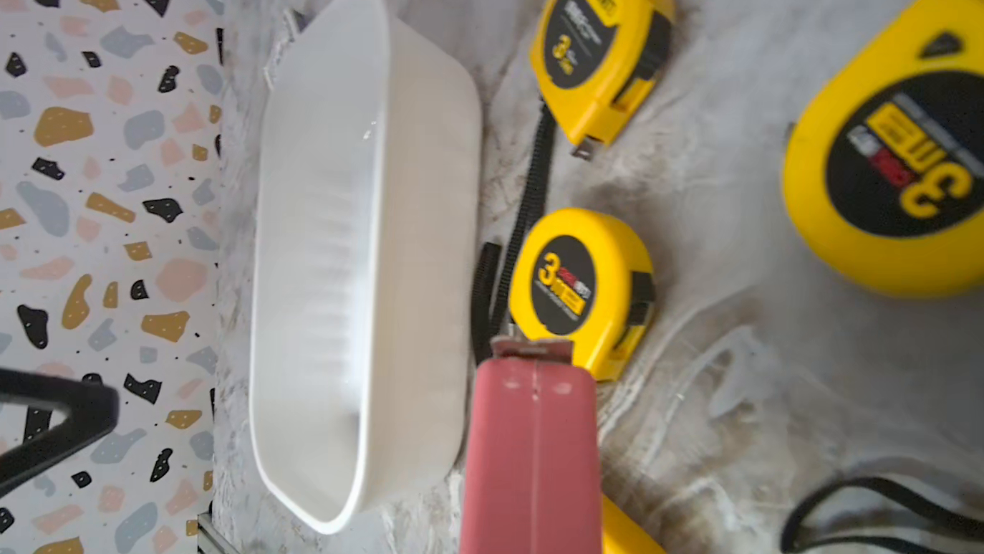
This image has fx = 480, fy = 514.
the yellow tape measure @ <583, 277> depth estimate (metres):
0.172
